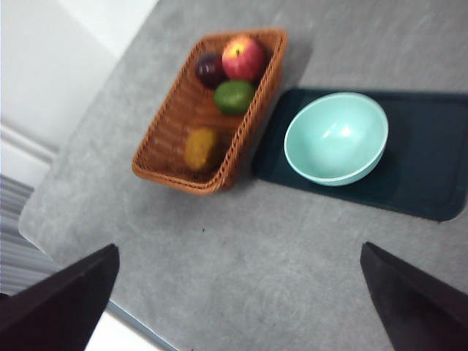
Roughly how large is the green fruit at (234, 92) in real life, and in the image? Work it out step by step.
True size ~ 5.2 cm
Edge pixels: (234, 80), (234, 114)
Size in the image = 114 - 80 = 34 px
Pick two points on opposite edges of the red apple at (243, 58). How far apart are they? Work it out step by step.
True size ~ 6.6 cm
Edge pixels: (241, 79), (247, 36)
Size in the image = sqrt((247 - 241)**2 + (79 - 36)**2) = 43 px
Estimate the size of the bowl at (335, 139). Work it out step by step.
True size ~ 12.0 cm
Edge pixels: (320, 184), (351, 92)
Size in the image = sqrt((351 - 320)**2 + (184 - 92)**2) = 97 px
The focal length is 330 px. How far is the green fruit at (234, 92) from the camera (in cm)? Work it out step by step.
Depth = focal length * true size / size in the image = 330 * 5.2 / 34 = 50.5 cm
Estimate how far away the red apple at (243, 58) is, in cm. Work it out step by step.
Depth = focal length * true size / size in the image = 330 * 6.6 / 43 = 50.7 cm
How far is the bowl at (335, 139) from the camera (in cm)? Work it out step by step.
Depth = focal length * true size / size in the image = 330 * 12.0 / 97 = 40.8 cm
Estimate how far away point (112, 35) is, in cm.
137.9
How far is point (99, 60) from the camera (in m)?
1.491
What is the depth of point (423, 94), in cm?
41.5
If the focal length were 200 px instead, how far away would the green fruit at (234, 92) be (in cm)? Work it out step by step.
Depth = focal length * true size / size in the image = 200 * 5.2 / 34 = 30.6 cm
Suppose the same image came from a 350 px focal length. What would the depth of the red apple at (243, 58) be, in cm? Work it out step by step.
Depth = focal length * true size / size in the image = 350 * 6.6 / 43 = 53.7 cm
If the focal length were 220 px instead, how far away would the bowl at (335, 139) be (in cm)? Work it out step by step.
Depth = focal length * true size / size in the image = 220 * 12.0 / 97 = 27.2 cm
